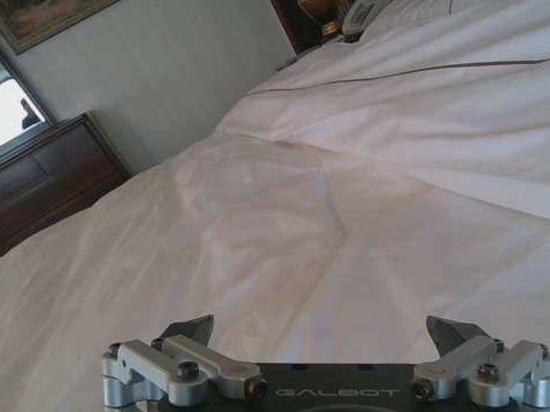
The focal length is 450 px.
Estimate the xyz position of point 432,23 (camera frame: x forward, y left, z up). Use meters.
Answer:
(0.702, -0.249, 0.288)

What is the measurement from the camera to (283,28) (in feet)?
11.106

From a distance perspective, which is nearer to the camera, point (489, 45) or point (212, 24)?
point (489, 45)

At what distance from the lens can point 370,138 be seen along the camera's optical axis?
24.24 inches

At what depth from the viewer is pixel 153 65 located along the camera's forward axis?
318.7 cm

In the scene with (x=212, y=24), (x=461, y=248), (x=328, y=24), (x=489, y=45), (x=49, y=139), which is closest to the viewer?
(x=461, y=248)

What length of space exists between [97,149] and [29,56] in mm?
802

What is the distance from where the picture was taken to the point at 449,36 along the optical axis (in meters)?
0.618

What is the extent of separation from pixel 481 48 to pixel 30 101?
3.070 m

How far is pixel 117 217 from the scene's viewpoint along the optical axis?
1096 mm

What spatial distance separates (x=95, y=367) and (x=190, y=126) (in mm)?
2962

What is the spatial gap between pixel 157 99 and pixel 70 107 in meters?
0.568

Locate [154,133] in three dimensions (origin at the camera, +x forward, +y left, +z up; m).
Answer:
(3.290, 0.857, 0.516)

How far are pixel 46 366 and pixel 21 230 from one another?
8.123 ft

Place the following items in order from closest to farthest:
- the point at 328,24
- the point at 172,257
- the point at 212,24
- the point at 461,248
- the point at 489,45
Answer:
1. the point at 461,248
2. the point at 489,45
3. the point at 172,257
4. the point at 328,24
5. the point at 212,24

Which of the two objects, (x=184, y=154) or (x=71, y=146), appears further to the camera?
(x=71, y=146)

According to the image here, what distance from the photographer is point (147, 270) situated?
0.708 meters

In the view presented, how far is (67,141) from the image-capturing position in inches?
107.07

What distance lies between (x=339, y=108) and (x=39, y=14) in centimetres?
289.6

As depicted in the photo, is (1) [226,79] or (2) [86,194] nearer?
(2) [86,194]

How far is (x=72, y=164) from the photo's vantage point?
275.1 cm

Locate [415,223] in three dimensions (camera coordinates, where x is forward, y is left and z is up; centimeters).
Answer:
(47.0, -14.9, -1.8)

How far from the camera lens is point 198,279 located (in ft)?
2.003
